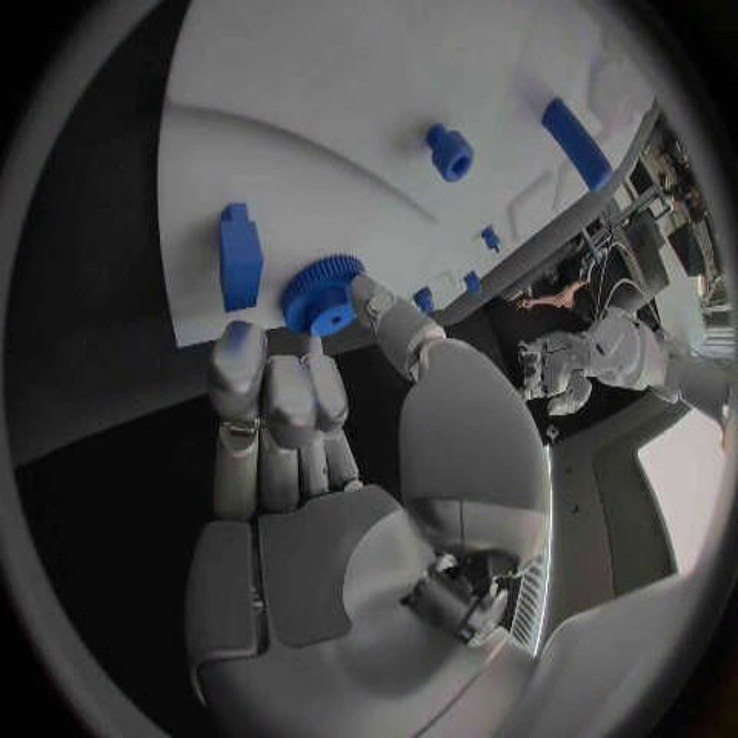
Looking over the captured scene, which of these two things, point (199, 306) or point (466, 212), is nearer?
point (199, 306)

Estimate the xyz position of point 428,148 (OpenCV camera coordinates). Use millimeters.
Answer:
(25, -66, 60)

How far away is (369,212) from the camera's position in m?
0.095

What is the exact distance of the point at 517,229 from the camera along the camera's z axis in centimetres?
17.8

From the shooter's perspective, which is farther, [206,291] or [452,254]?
[452,254]

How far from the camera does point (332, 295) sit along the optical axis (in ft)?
0.383

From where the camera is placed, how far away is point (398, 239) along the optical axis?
0.126 meters

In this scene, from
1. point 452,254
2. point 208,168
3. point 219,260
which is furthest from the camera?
point 452,254

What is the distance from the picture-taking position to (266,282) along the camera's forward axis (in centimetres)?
10.2

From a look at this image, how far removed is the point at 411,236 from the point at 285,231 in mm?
85

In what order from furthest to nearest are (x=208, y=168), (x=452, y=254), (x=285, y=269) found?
(x=452, y=254)
(x=285, y=269)
(x=208, y=168)

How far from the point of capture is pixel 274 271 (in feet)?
0.323

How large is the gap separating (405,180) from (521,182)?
125mm

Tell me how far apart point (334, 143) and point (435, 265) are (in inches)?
6.50

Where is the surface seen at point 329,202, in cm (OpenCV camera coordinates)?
(-1.4, -5.8, 7.9)

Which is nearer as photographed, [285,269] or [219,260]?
[219,260]

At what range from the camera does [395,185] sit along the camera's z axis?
0.072 meters

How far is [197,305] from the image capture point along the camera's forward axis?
3.33 inches

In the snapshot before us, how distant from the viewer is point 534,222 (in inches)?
7.02

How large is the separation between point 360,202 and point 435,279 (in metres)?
0.162

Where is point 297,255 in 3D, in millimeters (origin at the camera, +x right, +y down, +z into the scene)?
(-34, -46, 98)

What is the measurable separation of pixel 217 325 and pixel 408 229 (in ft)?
0.419

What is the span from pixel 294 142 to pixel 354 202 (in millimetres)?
39
